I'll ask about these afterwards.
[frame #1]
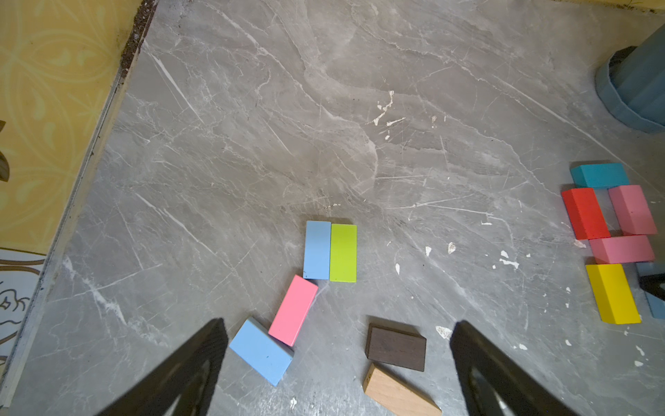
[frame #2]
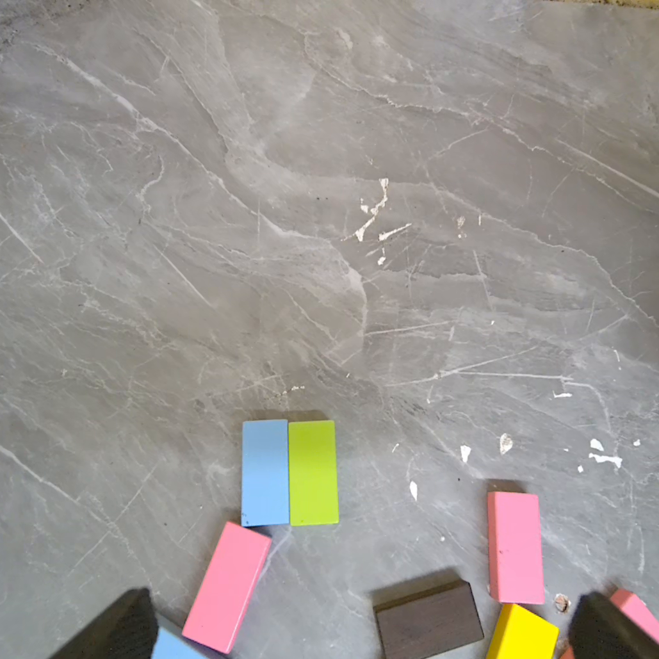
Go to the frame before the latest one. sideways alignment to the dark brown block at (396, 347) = right 6cm
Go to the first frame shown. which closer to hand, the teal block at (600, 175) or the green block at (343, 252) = the green block
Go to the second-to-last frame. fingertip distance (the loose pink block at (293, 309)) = 17cm
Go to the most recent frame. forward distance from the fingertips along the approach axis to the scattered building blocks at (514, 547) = 13cm
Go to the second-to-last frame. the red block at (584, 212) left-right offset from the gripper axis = right 32cm
